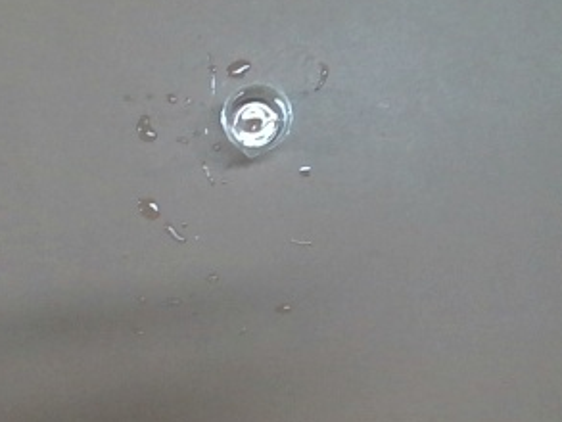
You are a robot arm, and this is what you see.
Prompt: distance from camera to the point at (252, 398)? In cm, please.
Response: 61.3 cm

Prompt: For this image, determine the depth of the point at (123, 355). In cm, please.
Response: 60.5 cm

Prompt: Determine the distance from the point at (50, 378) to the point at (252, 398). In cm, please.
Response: 17.2 cm

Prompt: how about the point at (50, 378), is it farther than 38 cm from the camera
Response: yes

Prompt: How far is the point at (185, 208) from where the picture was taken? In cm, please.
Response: 60.4 cm

